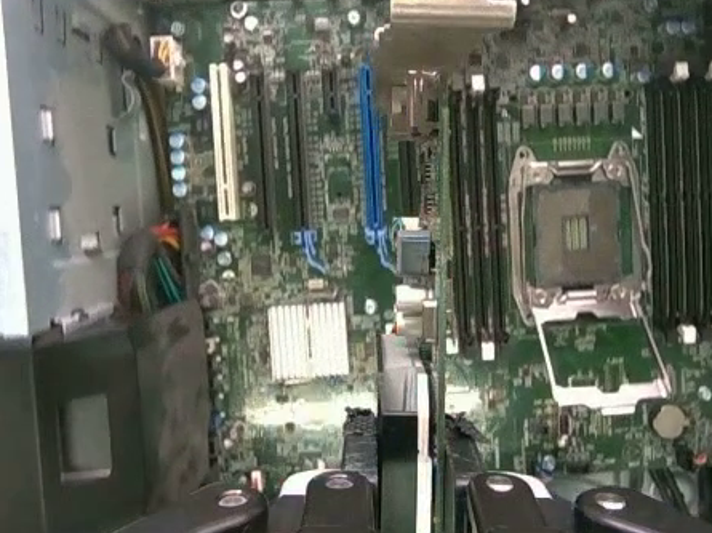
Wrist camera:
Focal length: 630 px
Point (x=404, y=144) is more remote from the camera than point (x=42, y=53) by 4.4 inches.
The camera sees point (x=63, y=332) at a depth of 9.5 inches.
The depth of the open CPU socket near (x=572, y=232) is 14.1 inches.
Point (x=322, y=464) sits 14.8 inches from the camera.
